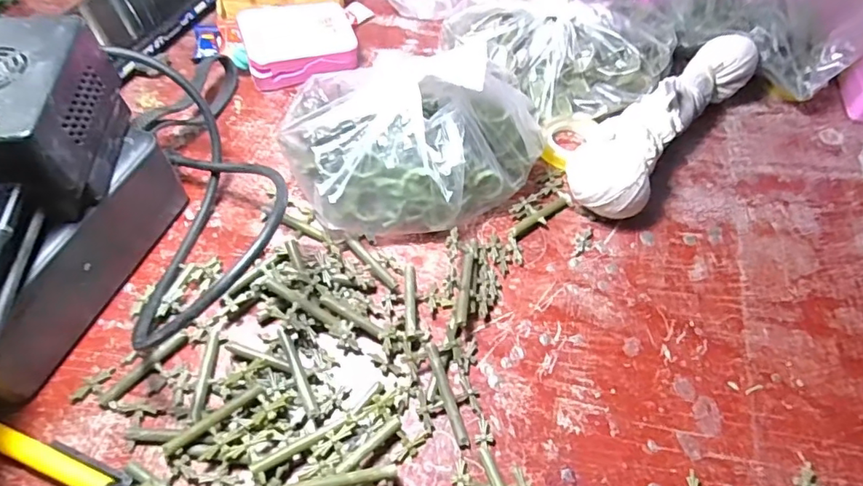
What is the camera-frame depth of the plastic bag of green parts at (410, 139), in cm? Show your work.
Edge pixels: (291, 172), (536, 118)
Real size across the line of sight ≈ 13.4 cm
Size in pixels = √((536 − 291)² + (172 − 118)²) = 251 px
Focal length ≈ 530 px
Distance = focal length × real size / size in pixels = 530 × 13.4 / 251 = 28.3 cm
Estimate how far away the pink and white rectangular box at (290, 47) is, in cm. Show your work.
Edge pixels: (246, 54), (353, 28)
Real size across the line of sight ≈ 7.4 cm
Size in pixels = √((353 − 246)² + (54 − 28)²) = 110 px
Distance = focal length × real size / size in pixels = 530 × 7.4 / 110 = 35.7 cm
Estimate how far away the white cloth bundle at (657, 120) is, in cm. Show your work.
Edge pixels: (735, 33), (589, 210)
Real size across the line of sight ≈ 13.6 cm
Size in pixels = √((735 − 589)² + (210 − 33)²) = 229 px
Distance = focal length × real size / size in pixels = 530 × 13.6 / 229 = 31.5 cm
